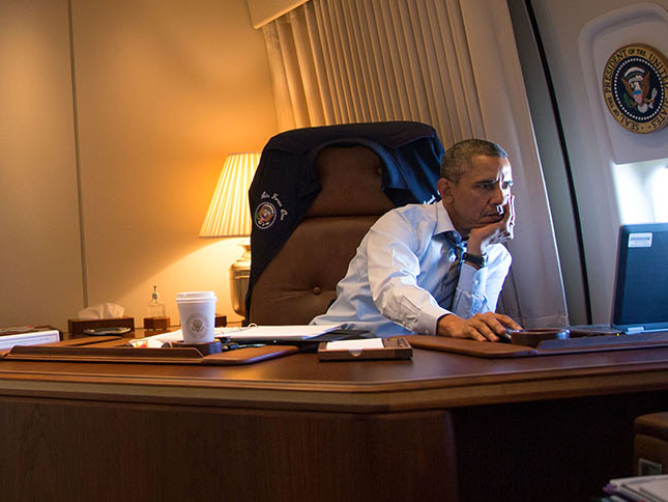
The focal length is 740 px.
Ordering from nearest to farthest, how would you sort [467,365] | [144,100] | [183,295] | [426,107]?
[467,365] < [183,295] < [426,107] < [144,100]

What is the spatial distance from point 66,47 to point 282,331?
8.67ft

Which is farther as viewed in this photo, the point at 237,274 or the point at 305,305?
the point at 237,274

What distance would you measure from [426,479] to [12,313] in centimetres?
305

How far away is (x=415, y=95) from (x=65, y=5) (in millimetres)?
1830

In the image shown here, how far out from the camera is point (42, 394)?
1144 millimetres

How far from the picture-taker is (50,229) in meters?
3.56

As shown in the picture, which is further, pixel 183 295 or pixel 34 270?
pixel 34 270

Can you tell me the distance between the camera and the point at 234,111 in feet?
12.2

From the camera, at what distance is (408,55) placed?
305cm

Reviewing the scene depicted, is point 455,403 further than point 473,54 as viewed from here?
No

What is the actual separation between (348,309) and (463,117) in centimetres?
99

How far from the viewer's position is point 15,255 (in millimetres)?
3499

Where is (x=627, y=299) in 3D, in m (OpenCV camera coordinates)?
(0.56, 0.09, 1.40)

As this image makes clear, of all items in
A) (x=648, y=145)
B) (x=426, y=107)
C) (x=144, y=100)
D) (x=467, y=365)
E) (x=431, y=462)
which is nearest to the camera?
(x=431, y=462)

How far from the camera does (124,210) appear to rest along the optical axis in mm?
3622

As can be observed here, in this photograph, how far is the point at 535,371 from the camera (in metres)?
0.99

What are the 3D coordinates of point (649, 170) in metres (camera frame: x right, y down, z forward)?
(1.13, -0.29, 2.63)

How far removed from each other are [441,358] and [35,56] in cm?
309

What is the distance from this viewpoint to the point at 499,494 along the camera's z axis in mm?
1098

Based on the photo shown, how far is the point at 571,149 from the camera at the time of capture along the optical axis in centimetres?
281

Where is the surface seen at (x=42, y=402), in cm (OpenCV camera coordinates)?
(-45, 23, 114)

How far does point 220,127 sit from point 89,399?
274 centimetres
